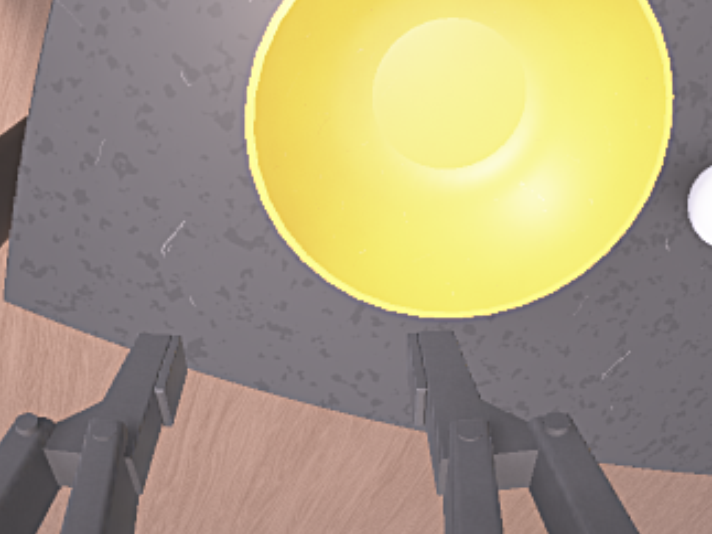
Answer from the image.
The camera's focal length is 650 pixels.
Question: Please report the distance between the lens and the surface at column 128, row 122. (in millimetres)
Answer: 272 mm

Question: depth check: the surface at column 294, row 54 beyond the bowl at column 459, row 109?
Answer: no

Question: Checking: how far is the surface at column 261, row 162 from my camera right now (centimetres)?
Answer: 23.3 cm

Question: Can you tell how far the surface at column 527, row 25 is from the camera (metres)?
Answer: 0.249 m

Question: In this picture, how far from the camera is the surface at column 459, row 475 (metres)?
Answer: 0.097 m

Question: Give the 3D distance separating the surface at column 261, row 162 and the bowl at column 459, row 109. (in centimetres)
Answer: 9.2 cm

